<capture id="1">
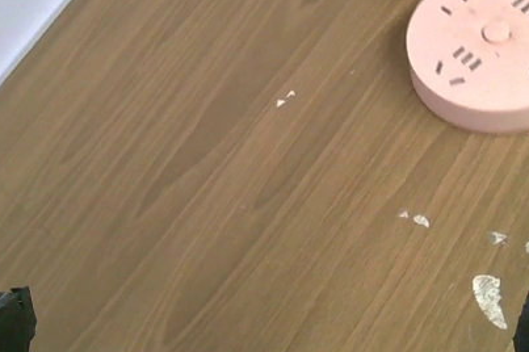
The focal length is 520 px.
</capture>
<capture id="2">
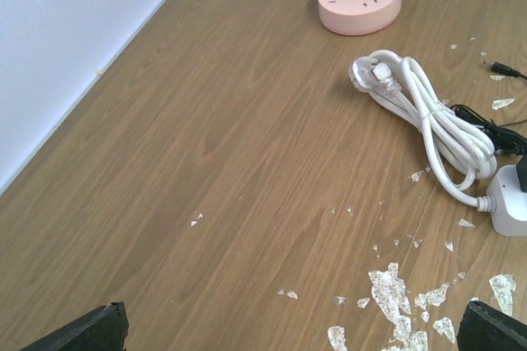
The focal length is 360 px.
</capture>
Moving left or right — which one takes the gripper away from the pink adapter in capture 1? left
